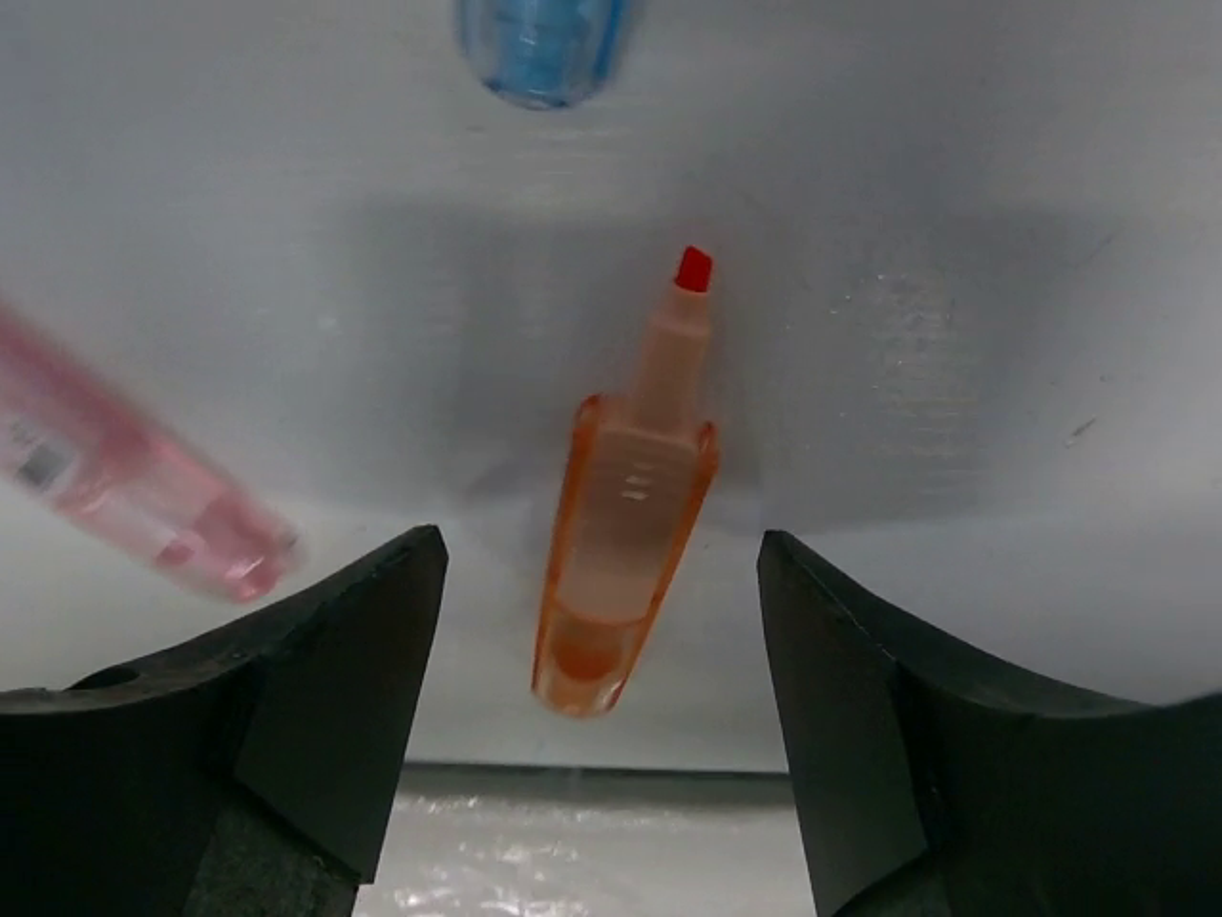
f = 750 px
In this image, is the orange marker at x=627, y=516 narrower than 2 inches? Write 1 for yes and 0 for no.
1
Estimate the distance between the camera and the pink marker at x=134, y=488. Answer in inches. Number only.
6
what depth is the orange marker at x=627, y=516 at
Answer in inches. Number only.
6
